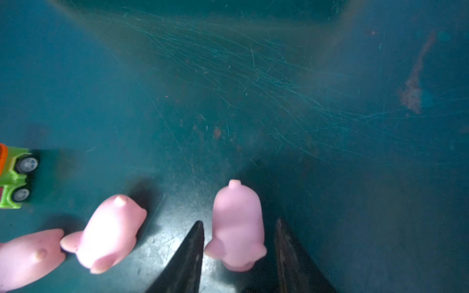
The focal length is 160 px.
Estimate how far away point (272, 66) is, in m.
0.130
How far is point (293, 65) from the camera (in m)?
0.128
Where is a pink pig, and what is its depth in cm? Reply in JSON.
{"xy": [101, 245], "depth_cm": 10.2}
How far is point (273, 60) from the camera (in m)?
0.131
